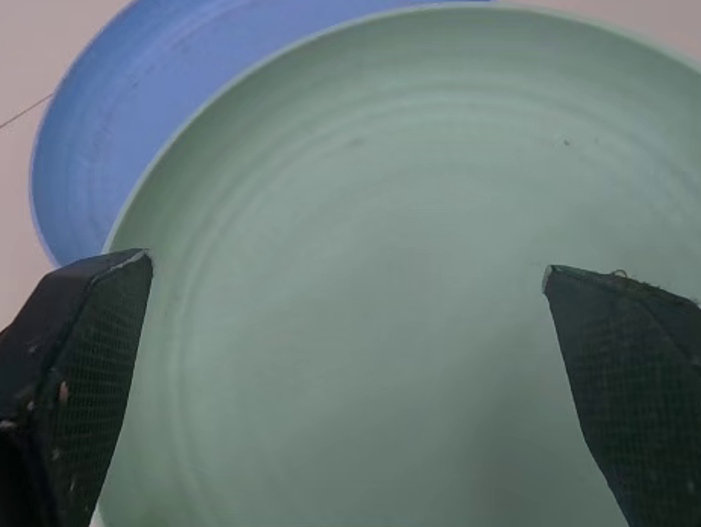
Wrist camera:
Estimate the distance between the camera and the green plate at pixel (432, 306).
176 mm.
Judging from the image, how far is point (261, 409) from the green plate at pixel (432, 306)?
57 mm.
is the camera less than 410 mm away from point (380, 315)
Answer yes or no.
Yes.
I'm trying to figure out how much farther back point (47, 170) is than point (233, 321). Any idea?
64 mm.
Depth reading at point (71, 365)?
69 mm.
